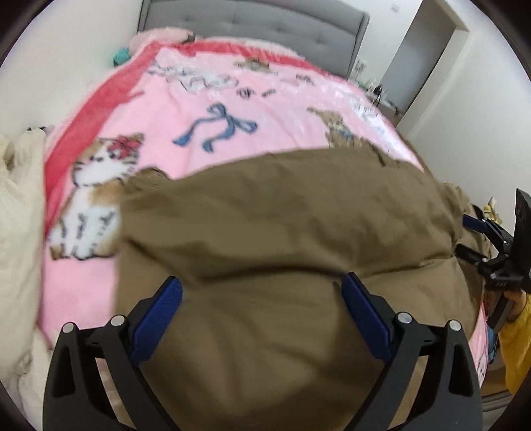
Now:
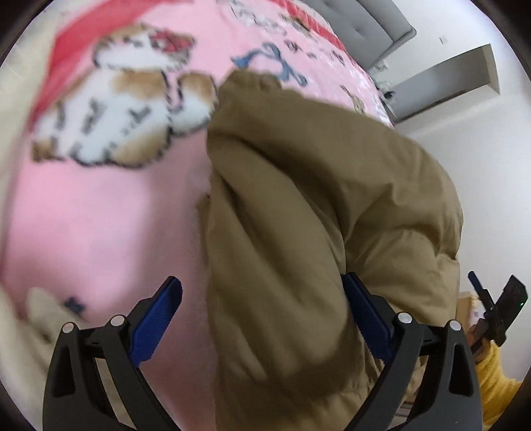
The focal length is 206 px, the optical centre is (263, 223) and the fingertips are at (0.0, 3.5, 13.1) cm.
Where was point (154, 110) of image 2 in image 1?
[115, 212]
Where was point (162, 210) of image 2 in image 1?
[127, 281]
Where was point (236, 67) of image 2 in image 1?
[177, 148]
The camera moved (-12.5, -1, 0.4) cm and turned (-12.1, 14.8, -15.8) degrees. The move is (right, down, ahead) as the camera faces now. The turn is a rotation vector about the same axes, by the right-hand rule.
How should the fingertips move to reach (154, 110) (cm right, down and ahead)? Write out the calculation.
Same point in image 1: (115, 212)
Lens distortion: too large to triangulate
Depth ≈ 14.6 cm
Right of the camera ≈ -9.9 cm
Down from the camera ≈ -10.3 cm
From the fingertips = (right, down, depth) − fingertips = (-9.9, -10.3, 14.6) − (0.0, 3.5, 13.1) = (-9.9, -13.8, 1.5) cm
Would the fingertips close on that exact spot? no
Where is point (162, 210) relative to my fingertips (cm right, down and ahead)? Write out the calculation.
Same point in image 1: (127, 281)
Lens distortion: too large to triangulate
Depth ≈ 14.0 cm
Right of the camera ≈ -7.6 cm
Down from the camera ≈ -1.0 cm
From the fingertips = (right, down, depth) − fingertips = (-7.6, -1.0, 14.0) − (0.0, 3.5, 13.1) = (-7.6, -4.5, 0.9) cm
Would the fingertips close on that exact spot? no
